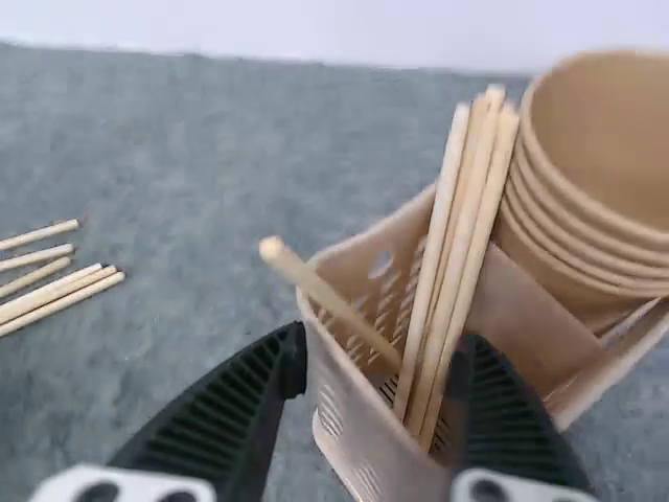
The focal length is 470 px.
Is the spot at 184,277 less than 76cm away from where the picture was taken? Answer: Yes.
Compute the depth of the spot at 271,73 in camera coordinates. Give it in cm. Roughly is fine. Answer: It's 42cm away.
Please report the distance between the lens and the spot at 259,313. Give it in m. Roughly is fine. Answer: 0.29m, roughly.
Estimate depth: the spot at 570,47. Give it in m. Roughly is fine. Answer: It's about 0.43m away.
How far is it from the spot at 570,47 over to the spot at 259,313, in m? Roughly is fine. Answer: Best guess: 0.37m.
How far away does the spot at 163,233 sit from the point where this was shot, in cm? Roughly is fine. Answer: 33cm.
